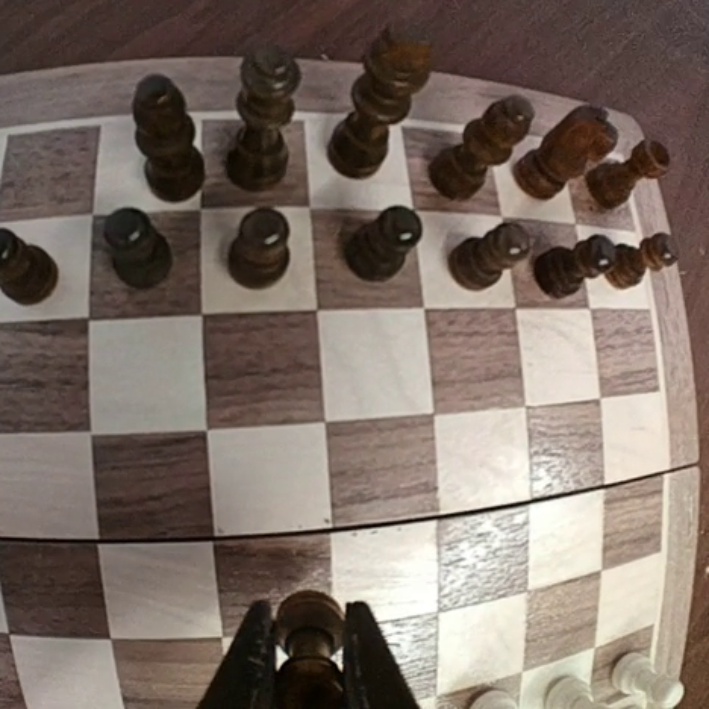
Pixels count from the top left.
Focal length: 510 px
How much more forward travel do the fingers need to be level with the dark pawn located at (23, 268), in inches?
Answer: ~1.7 inches
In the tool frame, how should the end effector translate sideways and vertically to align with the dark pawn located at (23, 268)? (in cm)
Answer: Left by 6.9 centimeters, up by 6.2 centimeters
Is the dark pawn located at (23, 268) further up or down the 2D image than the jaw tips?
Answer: Up
